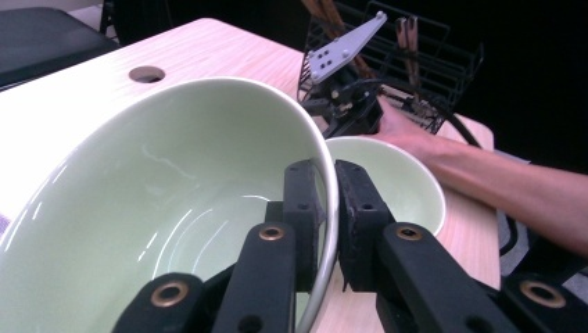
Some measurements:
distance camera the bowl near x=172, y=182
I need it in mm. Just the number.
168

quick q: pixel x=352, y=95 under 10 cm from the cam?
No

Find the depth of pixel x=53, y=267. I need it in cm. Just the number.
11.5

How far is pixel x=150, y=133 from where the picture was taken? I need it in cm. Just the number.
15.7

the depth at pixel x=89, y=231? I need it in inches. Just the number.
5.3

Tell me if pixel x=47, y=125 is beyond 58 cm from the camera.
No

